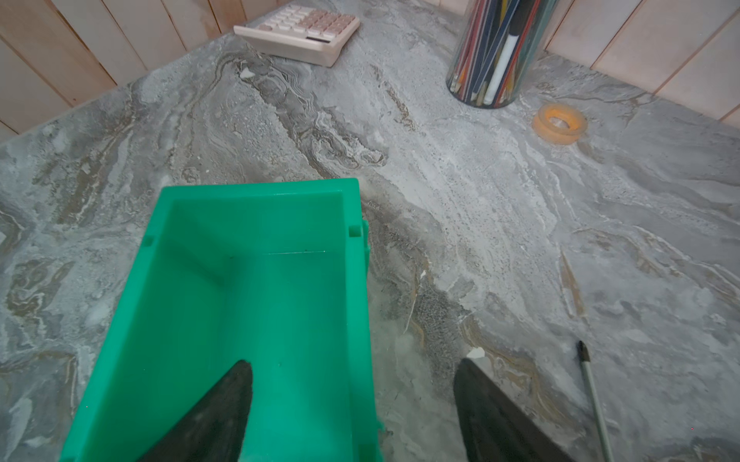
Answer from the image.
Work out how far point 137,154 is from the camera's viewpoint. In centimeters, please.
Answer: 28.0
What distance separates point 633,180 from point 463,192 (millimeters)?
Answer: 165
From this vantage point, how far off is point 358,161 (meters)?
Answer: 0.268
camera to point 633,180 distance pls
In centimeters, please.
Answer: 24.9
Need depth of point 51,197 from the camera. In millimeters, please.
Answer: 255
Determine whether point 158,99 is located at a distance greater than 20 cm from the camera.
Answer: Yes.
